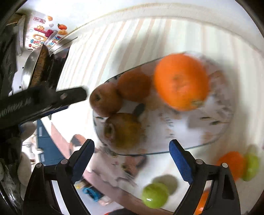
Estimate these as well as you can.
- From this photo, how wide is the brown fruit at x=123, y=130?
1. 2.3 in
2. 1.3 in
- 1
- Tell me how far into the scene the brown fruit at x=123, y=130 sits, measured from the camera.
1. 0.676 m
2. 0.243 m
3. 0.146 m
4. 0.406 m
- 3
